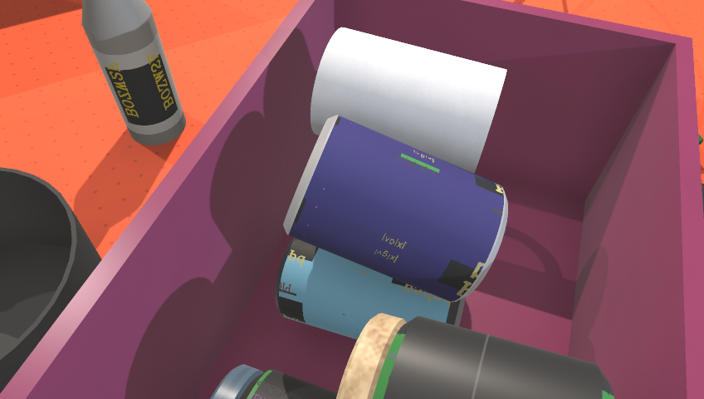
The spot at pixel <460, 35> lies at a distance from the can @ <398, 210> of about nineteen centimetres.
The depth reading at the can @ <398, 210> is twenty-seven centimetres.
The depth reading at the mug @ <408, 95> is thirty centimetres.
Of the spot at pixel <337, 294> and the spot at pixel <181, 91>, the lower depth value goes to the spot at pixel <337, 294>.
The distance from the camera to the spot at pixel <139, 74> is forty-six centimetres.
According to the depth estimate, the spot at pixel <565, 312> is forty-one centimetres from the camera.
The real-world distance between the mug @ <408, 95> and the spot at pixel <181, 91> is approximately thirty-five centimetres.
